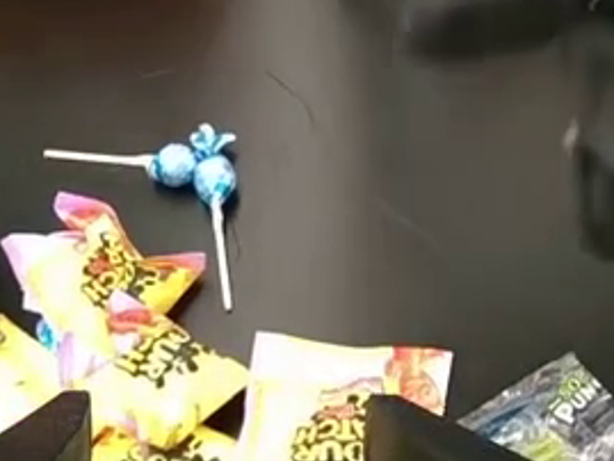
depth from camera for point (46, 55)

About 17.2 in.

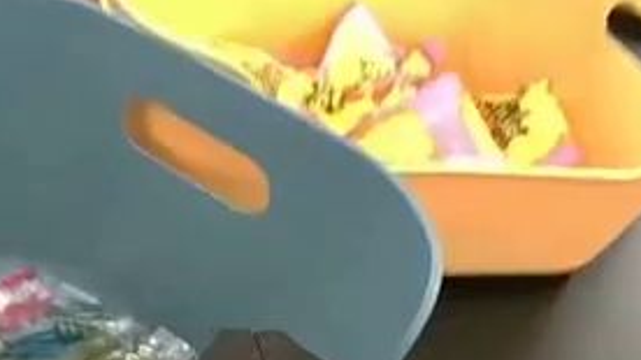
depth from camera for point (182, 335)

About 11.3 in.

